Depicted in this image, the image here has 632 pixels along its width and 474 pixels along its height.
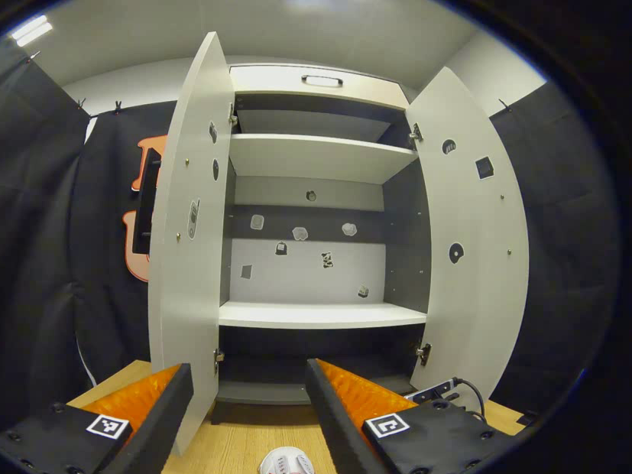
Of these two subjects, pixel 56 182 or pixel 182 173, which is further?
pixel 56 182

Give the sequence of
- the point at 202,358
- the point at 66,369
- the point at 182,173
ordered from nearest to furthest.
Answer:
the point at 182,173
the point at 202,358
the point at 66,369

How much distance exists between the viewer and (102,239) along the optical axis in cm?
71.7

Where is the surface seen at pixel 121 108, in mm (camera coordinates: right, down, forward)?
(-886, -780, 771)

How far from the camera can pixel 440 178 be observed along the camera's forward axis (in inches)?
19.37

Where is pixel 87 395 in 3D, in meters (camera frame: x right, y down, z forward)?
(-0.560, 0.485, 0.286)

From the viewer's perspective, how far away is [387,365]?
59.8cm

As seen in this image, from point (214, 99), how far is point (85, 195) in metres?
0.829

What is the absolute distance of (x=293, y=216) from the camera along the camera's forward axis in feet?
2.572

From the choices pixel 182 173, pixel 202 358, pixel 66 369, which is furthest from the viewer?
pixel 66 369

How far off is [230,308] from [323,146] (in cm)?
52.6

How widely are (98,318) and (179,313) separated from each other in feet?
2.851

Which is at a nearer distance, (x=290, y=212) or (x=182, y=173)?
(x=182, y=173)

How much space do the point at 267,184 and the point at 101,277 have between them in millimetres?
809

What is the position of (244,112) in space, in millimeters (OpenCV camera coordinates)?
(-187, -436, 630)

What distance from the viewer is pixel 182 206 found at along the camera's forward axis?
0.240m

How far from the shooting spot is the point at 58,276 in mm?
513

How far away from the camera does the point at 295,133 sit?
0.777 m

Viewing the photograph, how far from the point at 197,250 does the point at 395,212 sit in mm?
619

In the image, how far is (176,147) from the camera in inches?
8.30

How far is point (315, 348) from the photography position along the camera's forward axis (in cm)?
70.3

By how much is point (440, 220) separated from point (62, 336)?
1287mm

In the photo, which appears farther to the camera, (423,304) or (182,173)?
(423,304)
